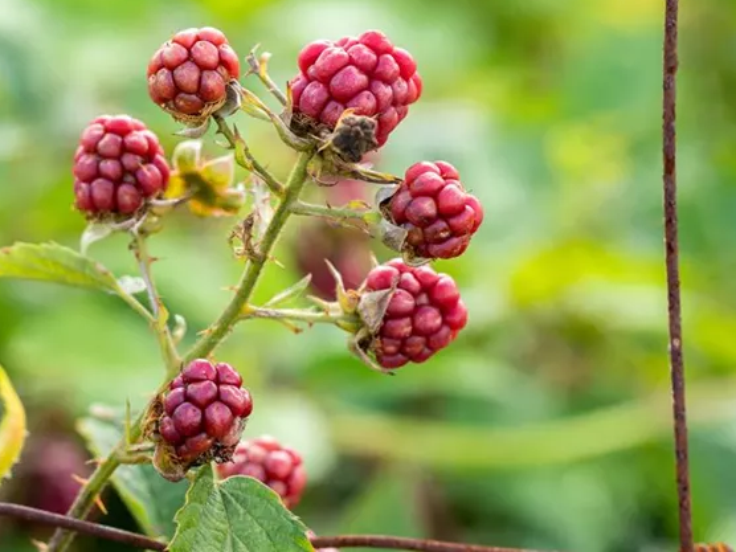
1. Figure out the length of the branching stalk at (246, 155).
0.5 in
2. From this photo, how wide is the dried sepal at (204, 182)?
0.4 in
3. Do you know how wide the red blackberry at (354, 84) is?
0.6 in
